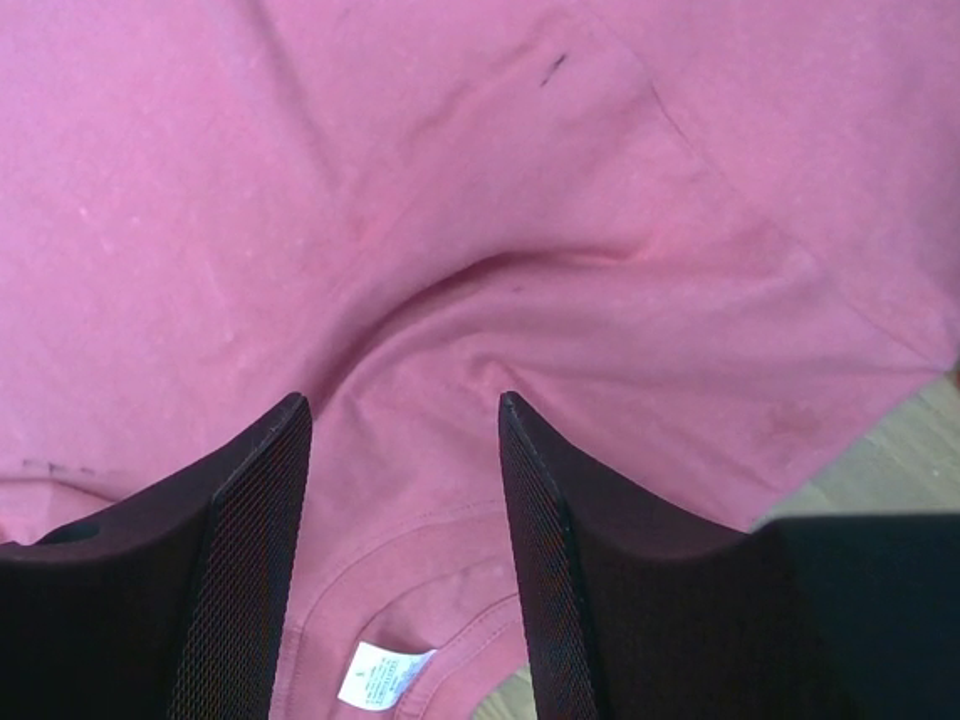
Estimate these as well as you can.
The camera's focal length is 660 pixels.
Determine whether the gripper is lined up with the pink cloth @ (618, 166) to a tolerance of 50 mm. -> No
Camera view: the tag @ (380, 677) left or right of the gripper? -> left
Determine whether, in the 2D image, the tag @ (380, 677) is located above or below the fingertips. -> Below
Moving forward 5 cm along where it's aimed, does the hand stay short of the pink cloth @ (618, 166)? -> Yes
